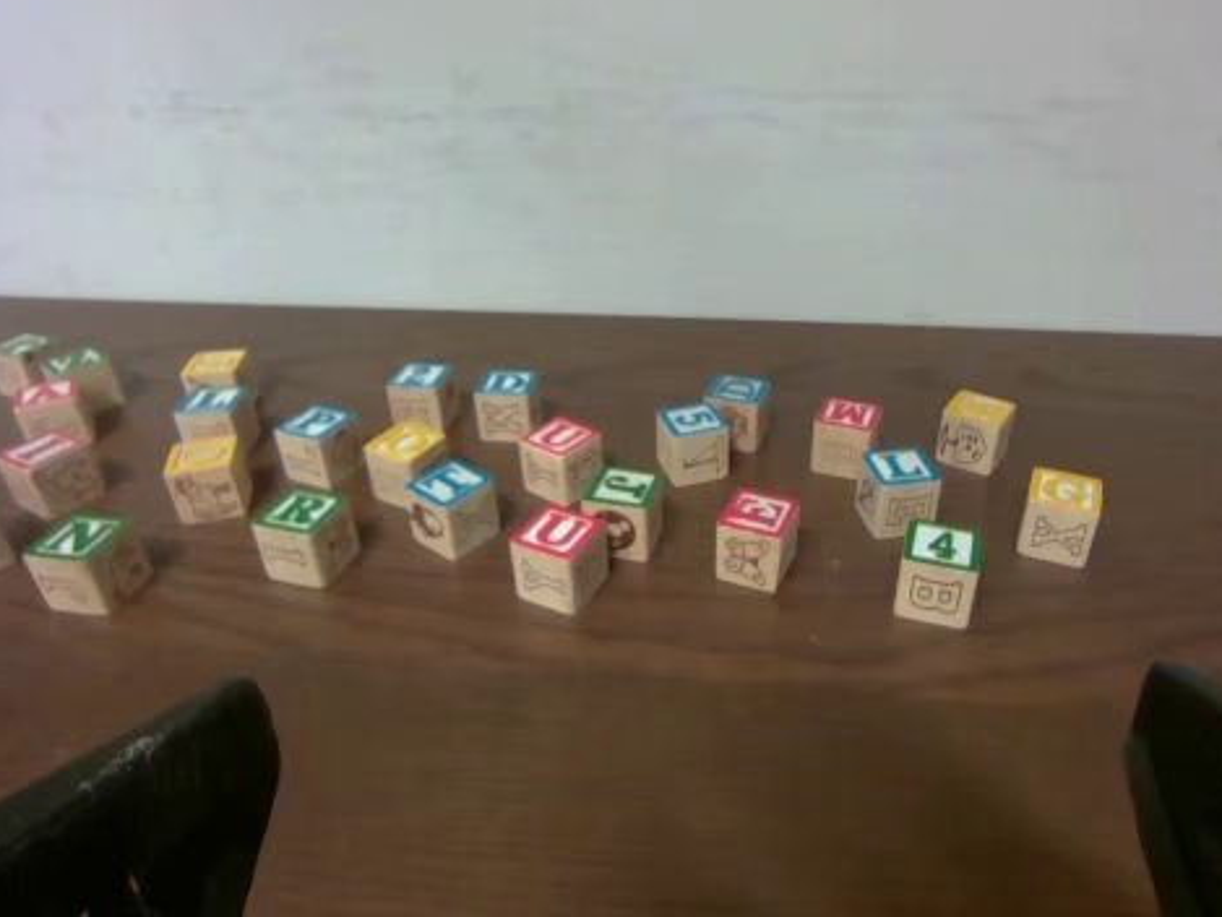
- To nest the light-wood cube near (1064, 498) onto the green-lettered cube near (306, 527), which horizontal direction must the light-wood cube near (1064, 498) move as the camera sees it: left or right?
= left
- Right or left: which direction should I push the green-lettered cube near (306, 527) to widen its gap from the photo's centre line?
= left
